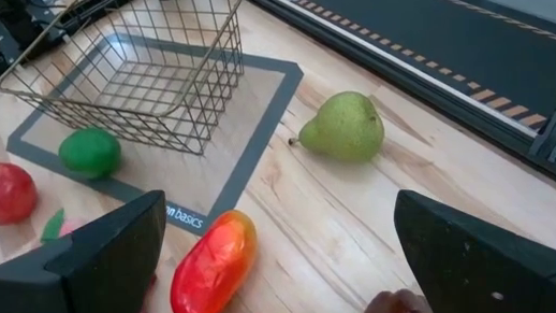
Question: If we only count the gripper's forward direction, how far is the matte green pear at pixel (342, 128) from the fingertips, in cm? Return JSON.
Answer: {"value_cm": 26.2}

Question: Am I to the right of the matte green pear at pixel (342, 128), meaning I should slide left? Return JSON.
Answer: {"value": false}

